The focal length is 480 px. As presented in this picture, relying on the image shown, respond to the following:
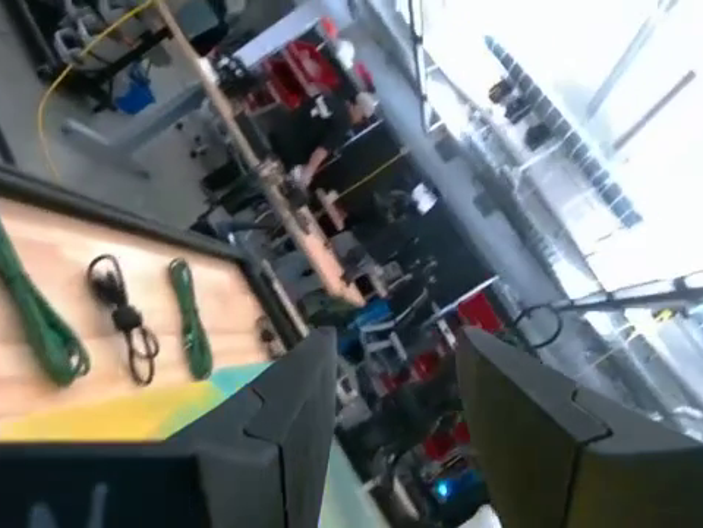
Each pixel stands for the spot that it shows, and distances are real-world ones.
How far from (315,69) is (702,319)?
4351 millimetres

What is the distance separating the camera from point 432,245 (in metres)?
4.690

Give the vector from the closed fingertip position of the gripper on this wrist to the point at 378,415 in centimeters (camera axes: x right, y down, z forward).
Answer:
(3.3, 22.6, 65.8)

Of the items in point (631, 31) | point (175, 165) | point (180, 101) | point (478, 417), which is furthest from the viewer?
point (175, 165)

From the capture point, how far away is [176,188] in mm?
3626

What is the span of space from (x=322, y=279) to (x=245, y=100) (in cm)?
122.1

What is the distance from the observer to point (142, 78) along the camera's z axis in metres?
3.314

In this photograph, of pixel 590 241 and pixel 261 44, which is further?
pixel 261 44

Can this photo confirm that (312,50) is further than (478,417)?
Yes

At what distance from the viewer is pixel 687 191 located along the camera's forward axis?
3.312m

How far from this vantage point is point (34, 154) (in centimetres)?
219.8

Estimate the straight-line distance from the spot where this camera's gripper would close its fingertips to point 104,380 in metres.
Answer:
0.332

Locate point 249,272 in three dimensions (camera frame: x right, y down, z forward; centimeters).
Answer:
(-17.7, 1.4, 82.9)

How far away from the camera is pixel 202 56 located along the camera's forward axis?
100.79 inches

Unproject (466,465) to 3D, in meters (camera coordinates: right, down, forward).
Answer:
(0.970, 1.699, 3.958)

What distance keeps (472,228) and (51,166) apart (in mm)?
3565

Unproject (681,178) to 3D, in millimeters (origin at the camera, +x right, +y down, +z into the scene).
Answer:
(2362, -613, 3339)

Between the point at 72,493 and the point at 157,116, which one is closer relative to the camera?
the point at 72,493

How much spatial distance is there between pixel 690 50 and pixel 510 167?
1.790 meters

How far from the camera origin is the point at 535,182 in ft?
14.522

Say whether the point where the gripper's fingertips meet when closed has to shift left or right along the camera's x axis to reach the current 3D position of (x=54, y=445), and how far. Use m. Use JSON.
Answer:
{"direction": "left", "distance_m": 0.034}

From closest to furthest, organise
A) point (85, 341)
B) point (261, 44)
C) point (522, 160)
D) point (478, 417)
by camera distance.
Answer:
point (478, 417)
point (85, 341)
point (522, 160)
point (261, 44)

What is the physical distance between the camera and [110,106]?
3.196m

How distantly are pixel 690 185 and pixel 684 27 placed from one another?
1.037 meters

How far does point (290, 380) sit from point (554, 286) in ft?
15.599

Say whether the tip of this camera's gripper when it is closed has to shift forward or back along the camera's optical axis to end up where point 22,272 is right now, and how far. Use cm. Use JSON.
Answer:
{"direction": "forward", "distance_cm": 22.9}

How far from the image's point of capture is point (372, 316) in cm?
431.7
